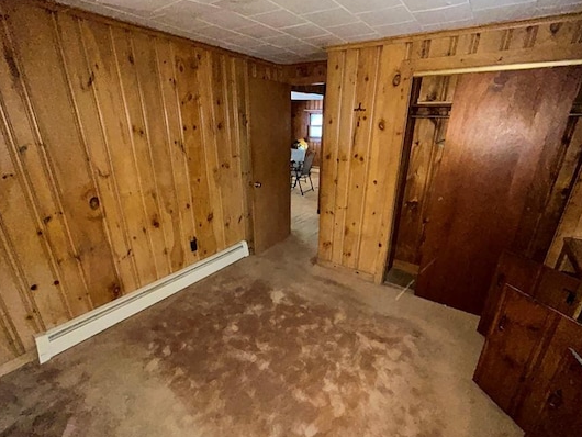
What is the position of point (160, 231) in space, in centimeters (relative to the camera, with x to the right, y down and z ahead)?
(-119, 12, 258)

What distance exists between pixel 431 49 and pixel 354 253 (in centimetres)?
192

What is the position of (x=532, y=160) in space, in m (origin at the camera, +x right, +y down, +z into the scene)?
(1.75, -0.41, 2.02)

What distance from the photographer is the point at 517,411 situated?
1.48 m

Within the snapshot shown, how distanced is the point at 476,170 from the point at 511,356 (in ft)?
4.52

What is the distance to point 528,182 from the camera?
6.74ft

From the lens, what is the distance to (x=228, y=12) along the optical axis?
1.85 m

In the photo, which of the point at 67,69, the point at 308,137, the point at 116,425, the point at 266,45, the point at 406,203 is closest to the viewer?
the point at 116,425

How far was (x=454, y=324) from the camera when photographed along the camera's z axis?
2315 mm

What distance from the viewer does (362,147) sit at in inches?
107

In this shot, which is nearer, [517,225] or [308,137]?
[517,225]

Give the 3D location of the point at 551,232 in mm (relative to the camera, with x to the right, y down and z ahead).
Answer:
(2118, 117, 2228)

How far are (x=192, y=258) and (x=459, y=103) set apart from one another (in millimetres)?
2780

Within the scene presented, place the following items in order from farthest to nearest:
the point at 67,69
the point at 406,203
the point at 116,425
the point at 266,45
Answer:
the point at 406,203
the point at 266,45
the point at 67,69
the point at 116,425

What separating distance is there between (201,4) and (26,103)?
1207 mm

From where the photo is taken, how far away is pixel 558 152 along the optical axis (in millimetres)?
2059

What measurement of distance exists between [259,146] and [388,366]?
2.57 m

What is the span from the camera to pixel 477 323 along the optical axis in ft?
7.66

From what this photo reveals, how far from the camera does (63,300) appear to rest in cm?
205

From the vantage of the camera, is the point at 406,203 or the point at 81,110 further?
the point at 406,203

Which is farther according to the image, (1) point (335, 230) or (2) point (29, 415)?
(1) point (335, 230)

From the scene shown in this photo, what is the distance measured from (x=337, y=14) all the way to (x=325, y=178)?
57.1 inches

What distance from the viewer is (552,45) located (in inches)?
72.3
